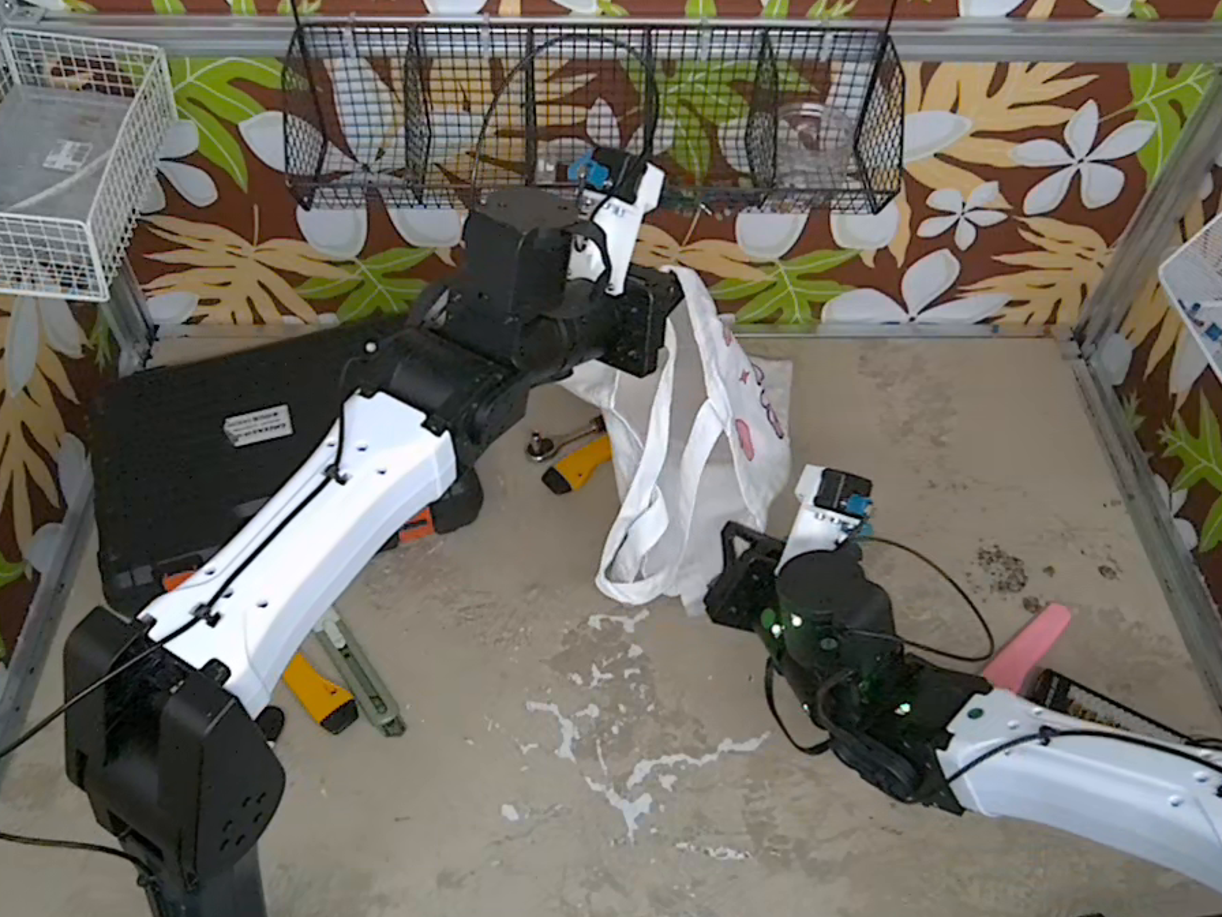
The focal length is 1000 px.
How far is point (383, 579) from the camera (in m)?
1.018
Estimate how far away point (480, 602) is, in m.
1.005
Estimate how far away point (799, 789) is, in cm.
88.4
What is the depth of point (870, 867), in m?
0.847
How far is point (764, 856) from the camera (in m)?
0.850
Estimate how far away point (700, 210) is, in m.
0.954
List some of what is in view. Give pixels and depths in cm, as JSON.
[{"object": "black plastic tool case", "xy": [220, 441], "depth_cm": 103.8}, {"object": "black wire basket", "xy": [722, 101], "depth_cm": 99.3}, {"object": "yellow black cutter", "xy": [334, 710], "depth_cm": 91.0}, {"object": "yellow utility knife", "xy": [576, 470], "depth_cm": 107.3}]
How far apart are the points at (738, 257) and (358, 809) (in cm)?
73.3
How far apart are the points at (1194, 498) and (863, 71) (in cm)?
59.4
